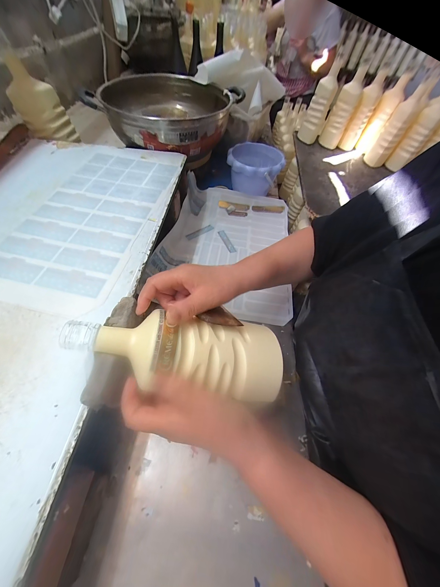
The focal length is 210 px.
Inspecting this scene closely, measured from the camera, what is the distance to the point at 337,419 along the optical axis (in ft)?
0.788

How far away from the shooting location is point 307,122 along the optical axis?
83.2 cm

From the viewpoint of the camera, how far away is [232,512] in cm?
27.3

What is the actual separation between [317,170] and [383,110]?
0.349 meters

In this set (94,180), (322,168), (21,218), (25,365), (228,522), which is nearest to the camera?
(25,365)

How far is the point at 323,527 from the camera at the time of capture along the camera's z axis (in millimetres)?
189

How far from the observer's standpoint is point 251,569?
249 mm

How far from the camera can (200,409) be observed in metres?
0.193

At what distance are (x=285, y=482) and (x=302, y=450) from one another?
14.7cm

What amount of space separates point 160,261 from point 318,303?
0.333m

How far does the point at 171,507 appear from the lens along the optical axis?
273mm

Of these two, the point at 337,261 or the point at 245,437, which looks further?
the point at 337,261

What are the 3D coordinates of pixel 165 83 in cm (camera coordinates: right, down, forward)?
(-16.3, -62.4, 61.0)

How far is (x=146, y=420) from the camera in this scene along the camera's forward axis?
204 millimetres

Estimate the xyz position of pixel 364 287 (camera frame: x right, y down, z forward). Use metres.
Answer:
(0.159, -0.007, 0.226)

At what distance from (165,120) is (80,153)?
21.2 centimetres

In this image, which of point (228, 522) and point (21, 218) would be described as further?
point (21, 218)

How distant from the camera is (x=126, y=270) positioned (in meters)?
0.312

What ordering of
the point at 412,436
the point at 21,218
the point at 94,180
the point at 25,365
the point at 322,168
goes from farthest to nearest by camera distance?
the point at 322,168, the point at 94,180, the point at 21,218, the point at 25,365, the point at 412,436

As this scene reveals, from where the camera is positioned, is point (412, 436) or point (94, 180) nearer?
point (412, 436)

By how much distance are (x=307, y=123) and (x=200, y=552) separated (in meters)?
1.226

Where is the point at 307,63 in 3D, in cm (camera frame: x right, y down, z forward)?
(71.8, -189.6, 169.2)

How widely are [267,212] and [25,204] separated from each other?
561 mm
